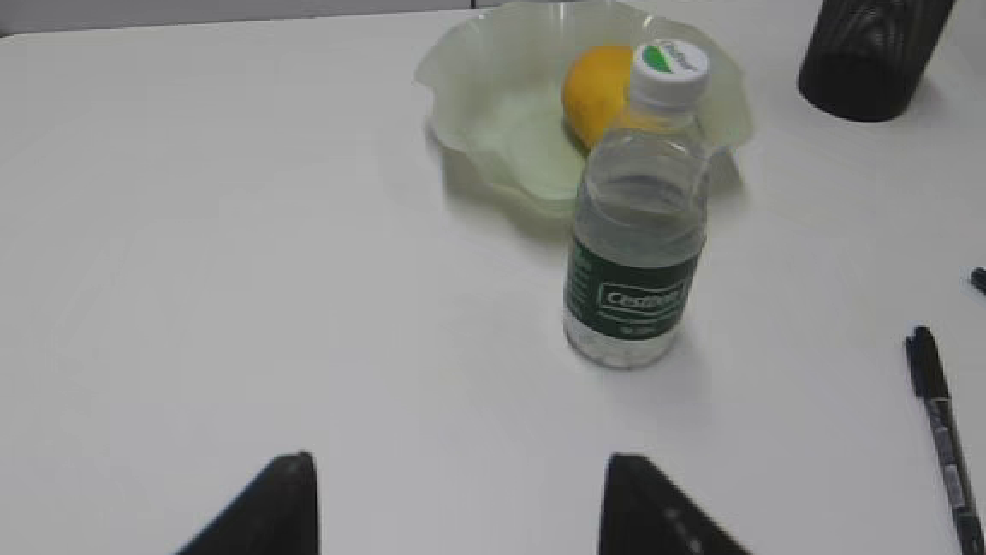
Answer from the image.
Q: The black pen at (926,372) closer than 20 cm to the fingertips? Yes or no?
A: No.
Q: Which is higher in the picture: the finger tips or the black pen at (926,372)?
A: The black pen at (926,372).
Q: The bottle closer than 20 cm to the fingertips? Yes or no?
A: No.
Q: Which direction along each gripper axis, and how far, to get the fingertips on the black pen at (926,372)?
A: Right 24.6 cm / down 12.3 cm / forward 29.1 cm.
